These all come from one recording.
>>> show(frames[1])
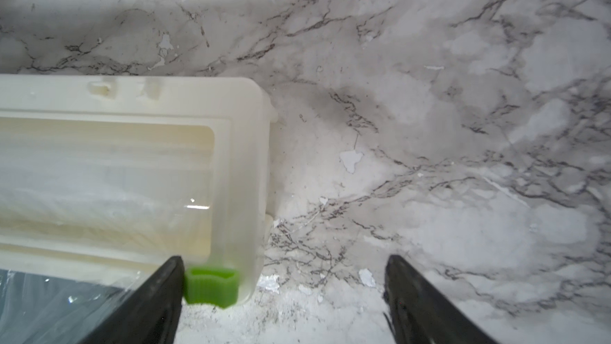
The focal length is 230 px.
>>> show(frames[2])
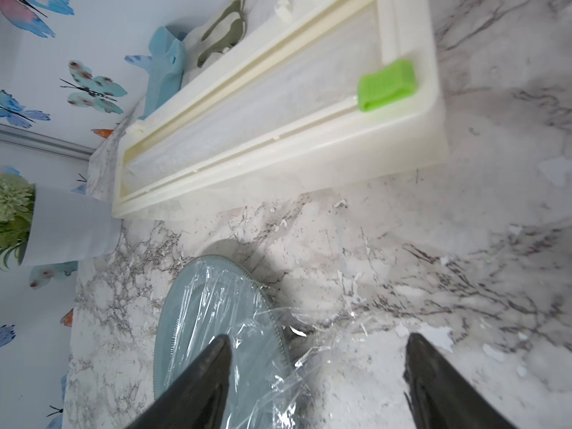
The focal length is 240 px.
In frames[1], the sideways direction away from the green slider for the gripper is right.
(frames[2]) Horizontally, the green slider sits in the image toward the right.
